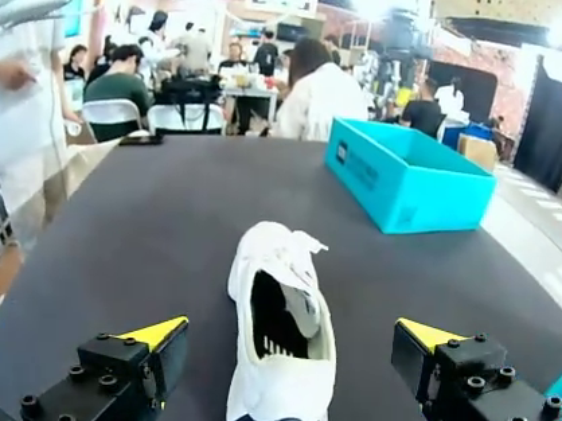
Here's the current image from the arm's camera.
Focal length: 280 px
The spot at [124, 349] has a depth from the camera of 7 cm.
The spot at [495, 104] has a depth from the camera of 436 cm.
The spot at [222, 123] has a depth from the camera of 142 cm.
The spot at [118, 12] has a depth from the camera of 322 cm.
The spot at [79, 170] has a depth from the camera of 101 cm.
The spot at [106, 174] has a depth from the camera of 61 cm.
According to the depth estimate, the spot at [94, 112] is 144 cm from the camera.
